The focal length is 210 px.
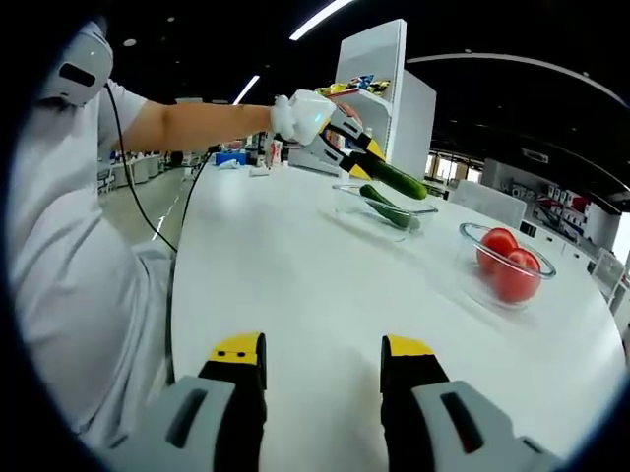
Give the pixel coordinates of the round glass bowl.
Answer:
(506, 279)

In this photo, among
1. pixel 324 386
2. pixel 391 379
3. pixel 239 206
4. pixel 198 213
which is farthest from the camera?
pixel 239 206

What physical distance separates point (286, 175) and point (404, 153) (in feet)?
7.901

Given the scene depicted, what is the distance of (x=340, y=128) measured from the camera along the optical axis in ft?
0.980

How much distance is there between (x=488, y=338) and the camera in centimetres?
13.2

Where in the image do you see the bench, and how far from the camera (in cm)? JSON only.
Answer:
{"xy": [295, 285], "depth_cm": 19.4}

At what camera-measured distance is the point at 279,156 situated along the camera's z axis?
1.335m

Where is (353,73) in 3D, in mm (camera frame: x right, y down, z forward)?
(217, -1298, 1262)

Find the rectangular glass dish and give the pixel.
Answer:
(386, 210)

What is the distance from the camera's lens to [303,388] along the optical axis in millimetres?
97

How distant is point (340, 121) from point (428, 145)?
346.4 centimetres

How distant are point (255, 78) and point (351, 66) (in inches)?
137.97

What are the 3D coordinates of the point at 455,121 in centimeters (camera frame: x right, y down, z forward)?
(321.6, -286.4, 384.2)

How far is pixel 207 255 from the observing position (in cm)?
21.7

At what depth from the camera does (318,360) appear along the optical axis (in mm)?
119

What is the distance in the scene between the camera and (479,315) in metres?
0.166

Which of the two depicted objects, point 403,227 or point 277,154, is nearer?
point 403,227

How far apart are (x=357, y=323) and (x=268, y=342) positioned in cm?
7.3

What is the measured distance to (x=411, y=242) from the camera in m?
0.337

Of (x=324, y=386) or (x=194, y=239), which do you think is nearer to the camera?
(x=324, y=386)
